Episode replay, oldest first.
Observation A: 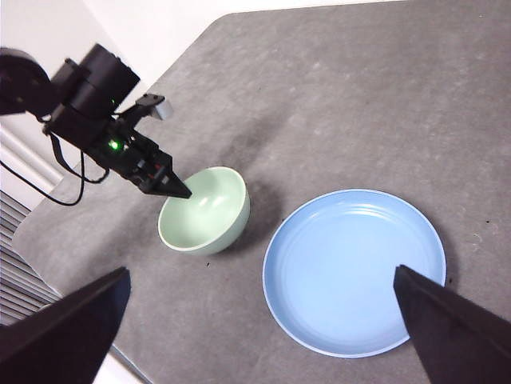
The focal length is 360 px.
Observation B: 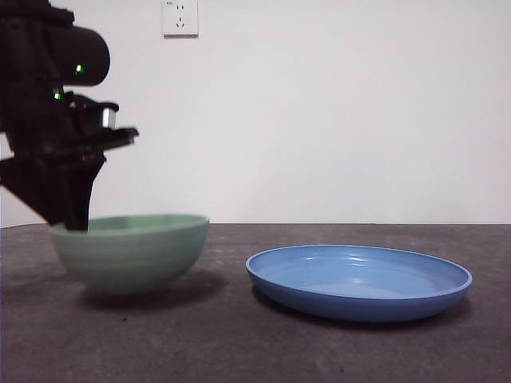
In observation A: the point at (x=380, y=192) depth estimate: 43.5 cm
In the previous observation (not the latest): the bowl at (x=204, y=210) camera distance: 53.4 cm
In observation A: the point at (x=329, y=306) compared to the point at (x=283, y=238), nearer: the point at (x=329, y=306)
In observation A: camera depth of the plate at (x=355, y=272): 40.9 cm
